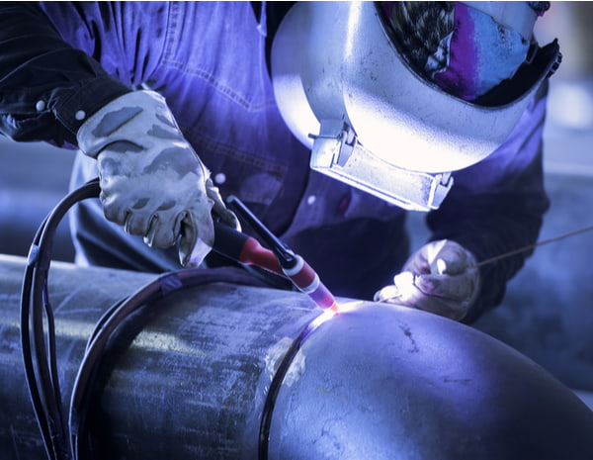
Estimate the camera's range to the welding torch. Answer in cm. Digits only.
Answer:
116.0
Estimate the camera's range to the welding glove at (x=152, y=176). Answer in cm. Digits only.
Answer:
114.0
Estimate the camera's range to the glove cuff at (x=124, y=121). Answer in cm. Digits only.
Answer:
116.0
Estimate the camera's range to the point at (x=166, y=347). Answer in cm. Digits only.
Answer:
112.5
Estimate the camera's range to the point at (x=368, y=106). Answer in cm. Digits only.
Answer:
119.9
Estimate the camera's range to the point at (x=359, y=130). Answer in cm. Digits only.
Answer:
123.2
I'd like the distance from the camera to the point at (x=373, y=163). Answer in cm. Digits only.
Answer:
129.4
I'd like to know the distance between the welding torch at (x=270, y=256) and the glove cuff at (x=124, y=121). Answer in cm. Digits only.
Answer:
24.1
